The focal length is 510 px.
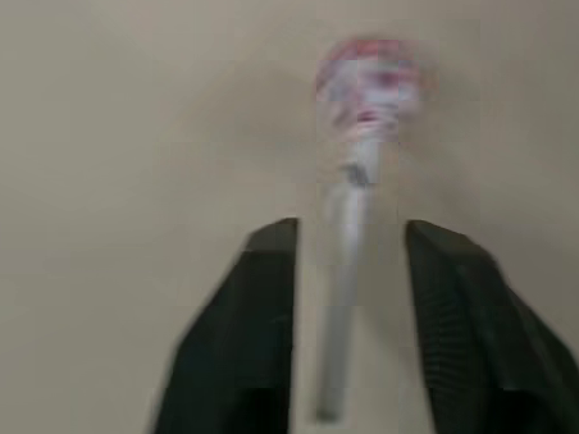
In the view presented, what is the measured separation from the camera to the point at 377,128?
0.117 meters

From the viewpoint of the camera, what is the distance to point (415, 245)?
9.5cm

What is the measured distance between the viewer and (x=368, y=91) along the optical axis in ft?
0.402

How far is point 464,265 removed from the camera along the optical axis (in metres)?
0.073

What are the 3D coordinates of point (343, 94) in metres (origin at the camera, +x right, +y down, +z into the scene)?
(0.013, -0.028, 0.116)

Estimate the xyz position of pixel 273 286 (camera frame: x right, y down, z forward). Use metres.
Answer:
(-0.002, 0.010, 0.073)

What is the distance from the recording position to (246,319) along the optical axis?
0.068m

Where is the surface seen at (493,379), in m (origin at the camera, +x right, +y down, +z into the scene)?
(0.024, 0.019, 0.058)

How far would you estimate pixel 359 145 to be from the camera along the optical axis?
11.9 centimetres

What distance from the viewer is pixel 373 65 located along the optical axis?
0.115 meters

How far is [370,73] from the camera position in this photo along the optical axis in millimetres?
114

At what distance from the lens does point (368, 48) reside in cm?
12.0
